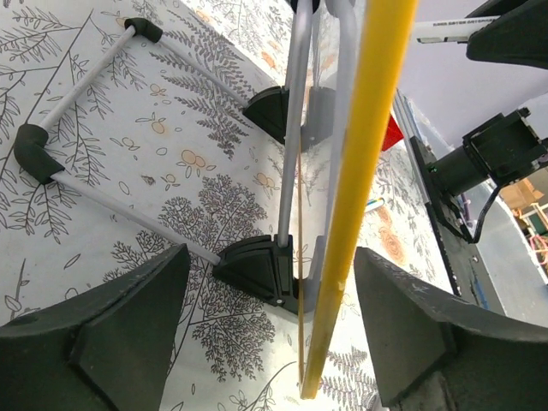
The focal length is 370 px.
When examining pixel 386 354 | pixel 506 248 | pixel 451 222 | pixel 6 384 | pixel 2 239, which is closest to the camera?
pixel 6 384

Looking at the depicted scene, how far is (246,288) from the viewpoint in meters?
0.19

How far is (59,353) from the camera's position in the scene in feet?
0.20

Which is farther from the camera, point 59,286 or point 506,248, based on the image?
point 506,248

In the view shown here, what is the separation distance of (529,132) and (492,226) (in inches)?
12.26

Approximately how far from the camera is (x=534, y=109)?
0.46 metres

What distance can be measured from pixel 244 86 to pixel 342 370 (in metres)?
0.23

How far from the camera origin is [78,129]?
0.574 feet

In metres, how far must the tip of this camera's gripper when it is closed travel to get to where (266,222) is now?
0.09

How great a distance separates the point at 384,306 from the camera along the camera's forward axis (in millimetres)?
106

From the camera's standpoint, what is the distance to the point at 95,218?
6.17 inches

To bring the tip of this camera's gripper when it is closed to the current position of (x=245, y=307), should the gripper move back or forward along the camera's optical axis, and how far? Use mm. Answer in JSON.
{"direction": "forward", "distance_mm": 39}

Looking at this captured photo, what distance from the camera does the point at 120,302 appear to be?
3.40 inches

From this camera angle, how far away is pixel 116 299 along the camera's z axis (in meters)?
0.09

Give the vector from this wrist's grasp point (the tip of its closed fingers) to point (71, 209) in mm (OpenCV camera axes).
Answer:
(-82, -19, 3)

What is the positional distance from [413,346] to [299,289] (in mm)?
114

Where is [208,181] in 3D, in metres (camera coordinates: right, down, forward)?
(-0.039, -0.015, 0.220)

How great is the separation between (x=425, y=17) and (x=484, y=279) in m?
0.51

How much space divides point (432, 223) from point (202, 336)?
0.40m

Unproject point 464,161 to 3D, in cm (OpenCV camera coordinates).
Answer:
(27.4, -6.4, 52.8)

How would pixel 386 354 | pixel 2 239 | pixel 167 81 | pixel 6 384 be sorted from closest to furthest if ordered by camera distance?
pixel 6 384
pixel 386 354
pixel 2 239
pixel 167 81

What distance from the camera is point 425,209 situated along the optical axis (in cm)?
49.0

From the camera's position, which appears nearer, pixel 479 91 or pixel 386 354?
pixel 386 354

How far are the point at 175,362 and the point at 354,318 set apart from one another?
13.8 cm

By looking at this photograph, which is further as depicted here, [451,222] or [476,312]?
[451,222]

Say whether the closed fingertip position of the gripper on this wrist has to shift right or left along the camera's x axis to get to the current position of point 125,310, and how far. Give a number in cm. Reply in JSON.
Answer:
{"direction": "left", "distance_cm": 3.3}

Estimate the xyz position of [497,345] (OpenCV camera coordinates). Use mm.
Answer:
(33, 20, 53)
